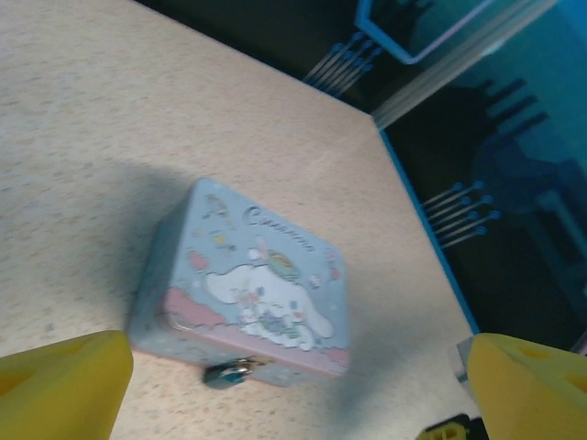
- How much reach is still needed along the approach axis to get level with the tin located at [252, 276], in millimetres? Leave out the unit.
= 161
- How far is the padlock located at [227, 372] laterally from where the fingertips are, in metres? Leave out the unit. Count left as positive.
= 0.054
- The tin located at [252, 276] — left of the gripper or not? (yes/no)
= Yes
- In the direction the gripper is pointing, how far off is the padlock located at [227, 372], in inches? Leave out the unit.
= 4.9
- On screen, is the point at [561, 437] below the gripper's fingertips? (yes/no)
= Yes
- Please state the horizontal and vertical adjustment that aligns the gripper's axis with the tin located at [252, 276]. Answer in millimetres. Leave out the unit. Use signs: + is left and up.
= (36, -94)
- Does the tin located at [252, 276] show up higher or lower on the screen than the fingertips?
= Higher
